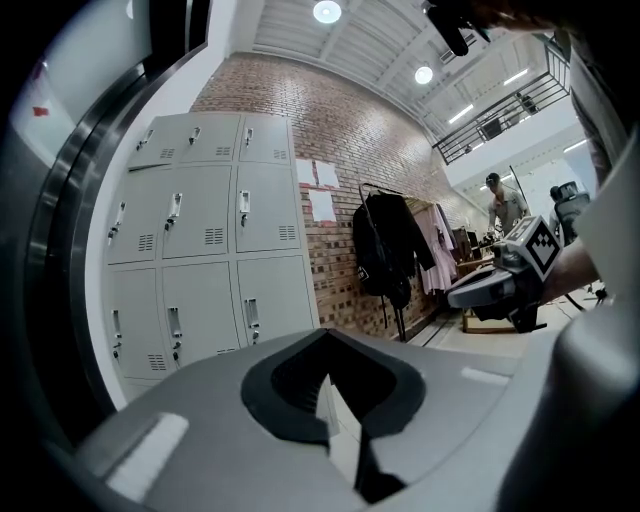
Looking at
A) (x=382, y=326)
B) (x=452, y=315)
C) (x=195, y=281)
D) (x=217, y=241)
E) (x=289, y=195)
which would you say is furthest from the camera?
(x=452, y=315)

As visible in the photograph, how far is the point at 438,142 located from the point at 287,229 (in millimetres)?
5104

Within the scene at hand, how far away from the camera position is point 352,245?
1.293 m

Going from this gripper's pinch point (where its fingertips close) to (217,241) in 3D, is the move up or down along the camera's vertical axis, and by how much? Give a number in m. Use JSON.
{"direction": "up", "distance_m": 0.106}

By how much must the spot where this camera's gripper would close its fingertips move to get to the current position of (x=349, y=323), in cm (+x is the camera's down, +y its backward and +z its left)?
(49.4, -102.7, -21.5)

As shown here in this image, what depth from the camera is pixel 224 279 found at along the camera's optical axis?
0.499 m

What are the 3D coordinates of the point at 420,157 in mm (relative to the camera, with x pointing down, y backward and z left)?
(-2039, -2491, -2058)

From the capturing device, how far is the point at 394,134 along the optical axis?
87.99 inches

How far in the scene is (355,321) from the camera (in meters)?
1.163

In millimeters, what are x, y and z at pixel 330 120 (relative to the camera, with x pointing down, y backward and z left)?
(-1747, -1571, -115)

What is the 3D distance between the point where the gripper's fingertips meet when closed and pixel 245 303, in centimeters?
51.2

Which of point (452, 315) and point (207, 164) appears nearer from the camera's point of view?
point (207, 164)

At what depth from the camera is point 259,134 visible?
0.679 metres

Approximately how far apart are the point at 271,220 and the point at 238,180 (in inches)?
9.79

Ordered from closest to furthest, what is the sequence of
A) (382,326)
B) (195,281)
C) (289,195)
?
1. (195,281)
2. (289,195)
3. (382,326)

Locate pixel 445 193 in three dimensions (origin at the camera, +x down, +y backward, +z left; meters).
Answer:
(-1.379, -2.676, -2.761)

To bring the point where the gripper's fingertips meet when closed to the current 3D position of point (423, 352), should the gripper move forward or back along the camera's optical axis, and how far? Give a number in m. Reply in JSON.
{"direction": "back", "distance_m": 0.053}

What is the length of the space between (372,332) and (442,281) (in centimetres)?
89.6

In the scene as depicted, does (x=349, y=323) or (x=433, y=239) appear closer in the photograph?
(x=349, y=323)

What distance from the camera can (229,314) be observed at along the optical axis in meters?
0.480

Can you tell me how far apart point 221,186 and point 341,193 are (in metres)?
1.058

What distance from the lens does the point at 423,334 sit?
1353mm

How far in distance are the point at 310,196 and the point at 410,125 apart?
4.135 meters

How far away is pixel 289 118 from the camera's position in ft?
2.596

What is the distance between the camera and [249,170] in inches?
24.40

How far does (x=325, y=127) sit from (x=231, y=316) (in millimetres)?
2066

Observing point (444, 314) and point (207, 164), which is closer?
point (207, 164)
